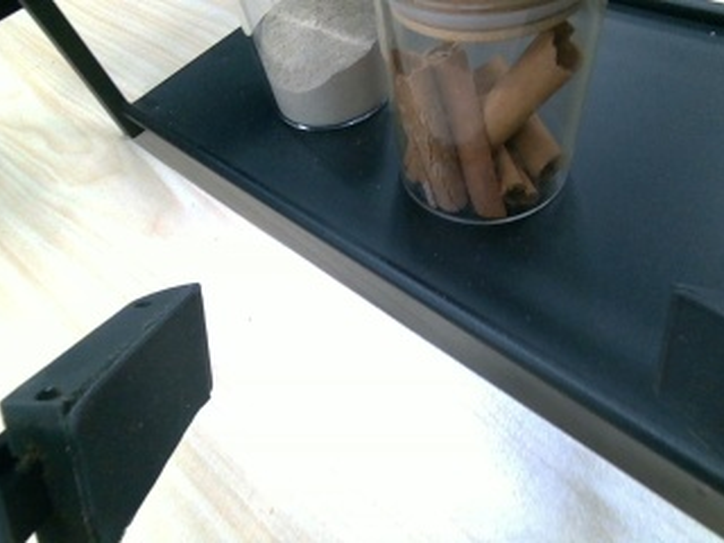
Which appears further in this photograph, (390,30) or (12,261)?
(12,261)

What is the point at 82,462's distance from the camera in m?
0.062

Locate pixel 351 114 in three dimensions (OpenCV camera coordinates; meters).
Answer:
(-0.004, -0.068, 0.213)

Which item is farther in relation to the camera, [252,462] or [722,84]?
[722,84]

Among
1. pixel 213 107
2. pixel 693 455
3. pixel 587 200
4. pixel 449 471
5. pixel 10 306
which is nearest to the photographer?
pixel 693 455

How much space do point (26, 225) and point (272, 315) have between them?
0.144m

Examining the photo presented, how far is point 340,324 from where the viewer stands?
0.577 feet

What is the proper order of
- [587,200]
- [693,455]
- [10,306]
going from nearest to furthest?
[693,455]
[587,200]
[10,306]

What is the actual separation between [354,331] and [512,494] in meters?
0.072

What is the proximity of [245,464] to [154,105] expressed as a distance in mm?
189

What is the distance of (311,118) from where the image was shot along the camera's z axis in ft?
0.703

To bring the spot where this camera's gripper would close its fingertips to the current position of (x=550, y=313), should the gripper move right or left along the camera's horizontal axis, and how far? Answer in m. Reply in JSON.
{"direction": "right", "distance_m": 0.045}

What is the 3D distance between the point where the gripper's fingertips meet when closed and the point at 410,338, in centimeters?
5.8

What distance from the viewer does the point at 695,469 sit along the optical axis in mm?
118

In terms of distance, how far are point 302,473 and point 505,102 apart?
12.5 centimetres

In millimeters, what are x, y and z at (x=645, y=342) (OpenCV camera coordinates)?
(84, 21, 140)

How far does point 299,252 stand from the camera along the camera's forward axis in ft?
0.649

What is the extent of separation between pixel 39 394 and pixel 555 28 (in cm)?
12.9

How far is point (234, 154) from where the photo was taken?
0.221 m

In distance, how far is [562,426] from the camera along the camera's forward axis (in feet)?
0.465

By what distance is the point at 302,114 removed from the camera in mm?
214

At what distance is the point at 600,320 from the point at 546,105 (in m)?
0.067

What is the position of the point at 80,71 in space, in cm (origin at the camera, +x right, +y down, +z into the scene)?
(-12.8, -9.2, 23.0)

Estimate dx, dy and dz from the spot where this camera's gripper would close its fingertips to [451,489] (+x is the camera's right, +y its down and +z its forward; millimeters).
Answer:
(11, 56, 27)

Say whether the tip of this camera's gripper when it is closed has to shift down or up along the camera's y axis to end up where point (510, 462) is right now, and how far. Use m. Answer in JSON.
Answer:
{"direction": "down", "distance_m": 0.049}

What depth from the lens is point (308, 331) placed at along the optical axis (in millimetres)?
177

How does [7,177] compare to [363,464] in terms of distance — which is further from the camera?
[7,177]
